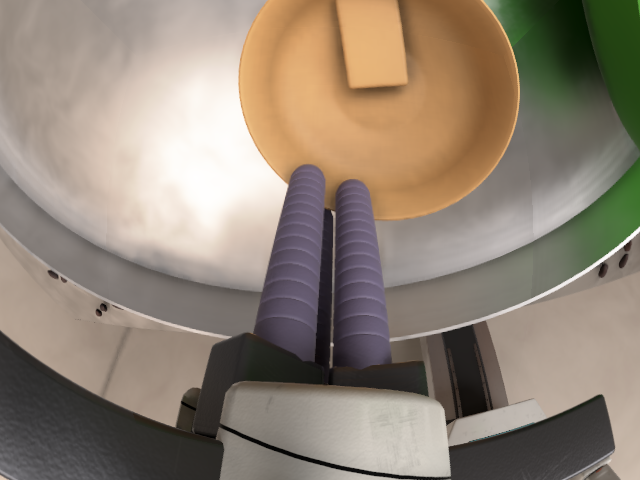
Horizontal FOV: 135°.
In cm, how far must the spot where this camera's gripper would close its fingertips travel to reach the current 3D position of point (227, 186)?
9.2

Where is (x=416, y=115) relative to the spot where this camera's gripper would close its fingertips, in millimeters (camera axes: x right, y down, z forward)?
(45, -37, -17)

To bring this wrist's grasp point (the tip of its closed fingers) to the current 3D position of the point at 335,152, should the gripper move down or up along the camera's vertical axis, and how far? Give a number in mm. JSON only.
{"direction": "up", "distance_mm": 20}

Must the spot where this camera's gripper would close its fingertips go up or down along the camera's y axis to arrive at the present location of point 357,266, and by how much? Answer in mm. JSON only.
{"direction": "down", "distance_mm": 34}

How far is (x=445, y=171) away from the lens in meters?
0.120

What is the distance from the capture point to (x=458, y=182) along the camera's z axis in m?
0.111

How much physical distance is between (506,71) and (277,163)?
110 millimetres

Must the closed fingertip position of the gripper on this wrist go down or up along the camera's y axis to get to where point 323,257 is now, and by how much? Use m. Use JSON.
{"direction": "down", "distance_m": 0.033}

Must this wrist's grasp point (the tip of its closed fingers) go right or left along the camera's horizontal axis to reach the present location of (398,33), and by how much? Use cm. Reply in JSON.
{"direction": "right", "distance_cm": 3.1}

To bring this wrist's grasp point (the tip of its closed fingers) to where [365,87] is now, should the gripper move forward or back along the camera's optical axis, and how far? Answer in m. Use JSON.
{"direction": "back", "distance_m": 0.029}

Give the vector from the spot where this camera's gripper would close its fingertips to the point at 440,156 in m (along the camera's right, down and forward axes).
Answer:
(0.057, -0.016, -0.016)

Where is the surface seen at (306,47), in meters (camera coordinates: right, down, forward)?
(-0.007, -0.094, 0.109)

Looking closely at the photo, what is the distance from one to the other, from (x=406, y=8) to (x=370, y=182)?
3.59 inches

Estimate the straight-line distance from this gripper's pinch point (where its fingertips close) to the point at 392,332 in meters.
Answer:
0.160

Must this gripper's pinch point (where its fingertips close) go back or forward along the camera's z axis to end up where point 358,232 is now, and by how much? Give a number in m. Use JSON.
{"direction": "back", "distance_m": 0.040}

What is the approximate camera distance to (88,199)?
0.203m

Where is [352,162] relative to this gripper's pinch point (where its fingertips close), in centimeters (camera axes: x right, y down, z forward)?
(1.4, -1.5, 0.0)

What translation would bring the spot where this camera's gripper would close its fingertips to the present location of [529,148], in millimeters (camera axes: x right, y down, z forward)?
(153, -43, 14)

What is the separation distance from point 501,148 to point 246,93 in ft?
0.370

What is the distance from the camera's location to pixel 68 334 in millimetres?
1001
